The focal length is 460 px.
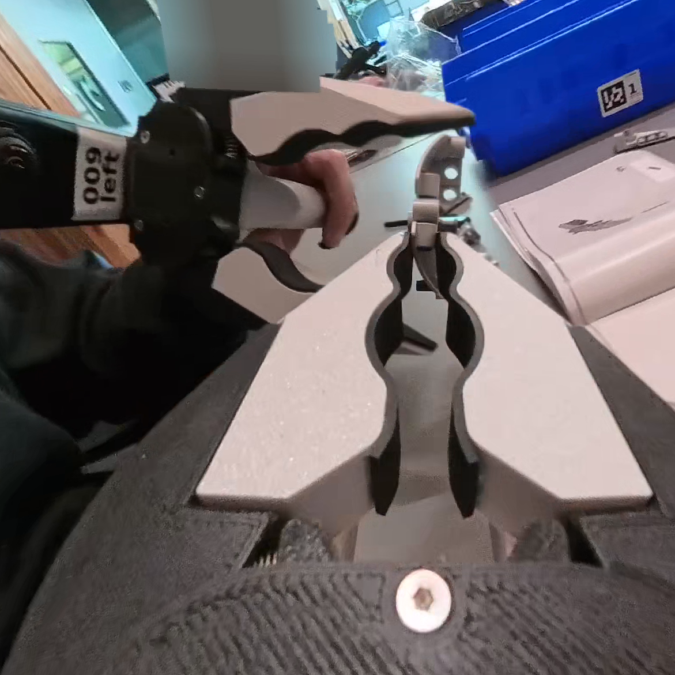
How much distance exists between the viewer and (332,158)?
240mm

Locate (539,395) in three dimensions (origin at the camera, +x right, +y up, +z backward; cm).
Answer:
(3.5, -1.0, -7.6)

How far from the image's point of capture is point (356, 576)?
0.184 feet

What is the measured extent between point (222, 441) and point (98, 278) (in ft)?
1.084

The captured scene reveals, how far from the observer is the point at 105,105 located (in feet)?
14.681

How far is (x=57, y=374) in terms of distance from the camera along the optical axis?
13.45 inches

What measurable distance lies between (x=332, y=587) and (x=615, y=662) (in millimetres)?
29

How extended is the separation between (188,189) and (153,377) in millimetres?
171

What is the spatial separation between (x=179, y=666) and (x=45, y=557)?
0.873ft

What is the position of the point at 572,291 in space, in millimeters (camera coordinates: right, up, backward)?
(122, 24, -220)

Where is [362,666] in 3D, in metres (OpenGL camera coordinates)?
(0.003, -0.031, -0.050)

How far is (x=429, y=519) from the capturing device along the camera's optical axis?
197mm

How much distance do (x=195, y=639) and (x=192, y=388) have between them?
1.034ft

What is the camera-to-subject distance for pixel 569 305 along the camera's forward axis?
0.220 metres

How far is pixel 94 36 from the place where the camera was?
183.17 inches

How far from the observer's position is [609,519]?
0.194ft

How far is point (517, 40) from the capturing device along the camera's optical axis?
1.680 feet
